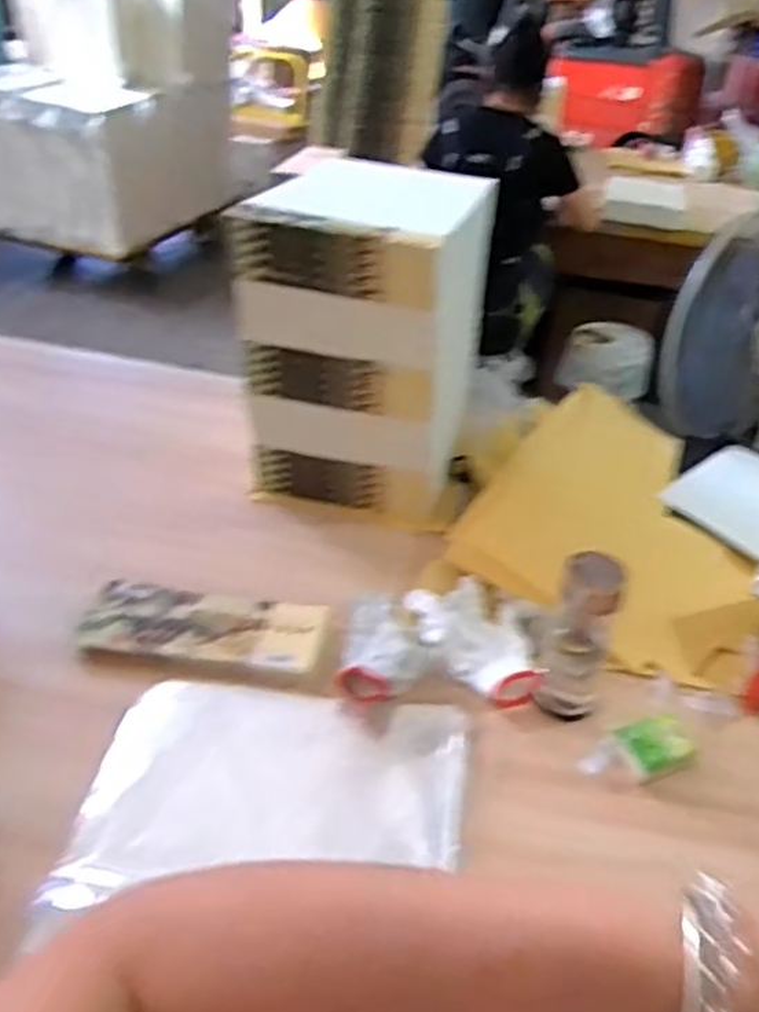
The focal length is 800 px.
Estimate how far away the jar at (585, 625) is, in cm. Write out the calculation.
Opposite edges: (600, 553), (554, 718)
Actual size ≈ 18.4 cm
Size in pixels = √((600 - 554)² + (718 - 553)²) = 171 px
Distance from the camera = focal length · actual size / size in pixels = 800 · 18.4 / 171 = 86.1 cm
